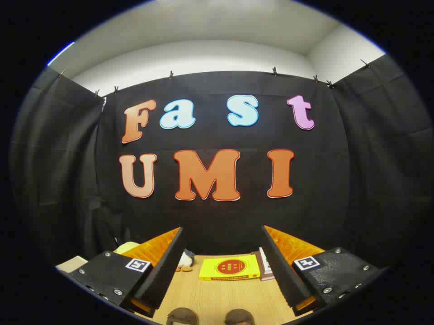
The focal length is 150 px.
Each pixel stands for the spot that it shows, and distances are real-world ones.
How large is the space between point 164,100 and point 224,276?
1215 millimetres

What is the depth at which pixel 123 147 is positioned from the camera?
0.916 metres

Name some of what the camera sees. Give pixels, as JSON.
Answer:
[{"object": "pale ceiling", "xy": [217, 27]}, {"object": "worktop", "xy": [226, 297]}, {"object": "dark cloth wall", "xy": [362, 171]}]

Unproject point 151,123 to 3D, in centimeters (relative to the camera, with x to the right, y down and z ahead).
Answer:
(-44.5, -30.6, 90.4)

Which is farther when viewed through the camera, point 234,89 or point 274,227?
point 234,89

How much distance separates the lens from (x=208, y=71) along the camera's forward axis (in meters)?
0.986

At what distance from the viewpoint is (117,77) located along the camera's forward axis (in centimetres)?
110.8

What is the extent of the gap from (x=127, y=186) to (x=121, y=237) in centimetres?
55.2

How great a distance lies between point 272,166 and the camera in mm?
780

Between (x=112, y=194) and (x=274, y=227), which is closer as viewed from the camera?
(x=274, y=227)

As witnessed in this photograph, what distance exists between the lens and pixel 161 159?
854 mm

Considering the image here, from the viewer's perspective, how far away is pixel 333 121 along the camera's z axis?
78.5 cm

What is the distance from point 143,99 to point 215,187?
0.923 meters

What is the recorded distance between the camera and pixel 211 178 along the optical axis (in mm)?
799

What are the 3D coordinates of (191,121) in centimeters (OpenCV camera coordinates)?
(-15.6, -28.9, 86.2)

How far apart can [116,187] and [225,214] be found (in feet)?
2.664

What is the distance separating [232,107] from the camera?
0.847 metres
